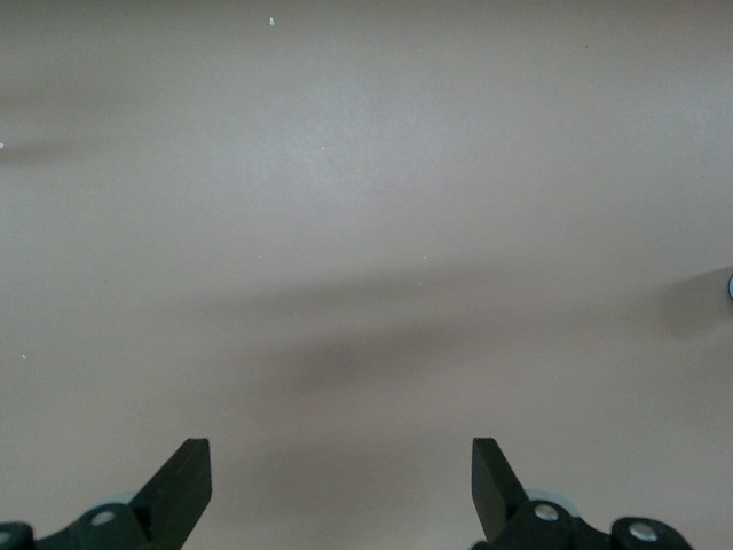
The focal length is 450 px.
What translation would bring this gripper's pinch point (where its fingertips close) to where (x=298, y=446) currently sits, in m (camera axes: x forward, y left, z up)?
(0.409, 0.083, -0.153)

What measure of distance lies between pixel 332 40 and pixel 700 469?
2.417 feet

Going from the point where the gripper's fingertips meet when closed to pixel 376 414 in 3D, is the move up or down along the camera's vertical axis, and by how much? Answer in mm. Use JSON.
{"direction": "down", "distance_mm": 110}

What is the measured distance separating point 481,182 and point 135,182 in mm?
397

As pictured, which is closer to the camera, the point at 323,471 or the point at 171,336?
the point at 171,336

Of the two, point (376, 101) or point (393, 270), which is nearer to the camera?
point (376, 101)

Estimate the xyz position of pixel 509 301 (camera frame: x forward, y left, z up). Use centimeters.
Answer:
(55.1, -17.2, -2.7)

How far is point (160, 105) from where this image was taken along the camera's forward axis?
48.5 cm

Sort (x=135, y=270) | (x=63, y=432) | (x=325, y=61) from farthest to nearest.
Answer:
(x=63, y=432), (x=135, y=270), (x=325, y=61)

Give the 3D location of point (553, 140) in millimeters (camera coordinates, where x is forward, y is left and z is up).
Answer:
(515, -214, 163)

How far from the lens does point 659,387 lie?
58.5cm

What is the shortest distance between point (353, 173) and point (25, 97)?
1.188 ft

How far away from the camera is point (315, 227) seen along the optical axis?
1.706 ft

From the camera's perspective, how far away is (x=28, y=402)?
54.3cm

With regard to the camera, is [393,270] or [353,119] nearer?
[353,119]

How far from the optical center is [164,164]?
49.7 cm

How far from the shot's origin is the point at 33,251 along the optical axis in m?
0.51

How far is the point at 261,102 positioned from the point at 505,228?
1.038ft

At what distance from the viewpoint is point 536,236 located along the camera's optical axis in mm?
536

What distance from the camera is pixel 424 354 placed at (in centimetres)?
55.8

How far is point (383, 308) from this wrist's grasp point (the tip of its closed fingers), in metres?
0.38

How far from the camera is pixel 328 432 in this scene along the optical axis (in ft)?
1.88

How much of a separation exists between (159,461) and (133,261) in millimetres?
259

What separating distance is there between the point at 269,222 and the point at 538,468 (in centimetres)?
47.9

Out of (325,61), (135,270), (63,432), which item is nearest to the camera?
(325,61)

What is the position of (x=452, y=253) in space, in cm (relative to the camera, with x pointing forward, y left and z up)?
(53.5, -10.0, 3.1)

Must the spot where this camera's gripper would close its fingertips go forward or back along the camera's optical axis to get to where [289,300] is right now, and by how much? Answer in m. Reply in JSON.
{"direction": "forward", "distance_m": 0.371}
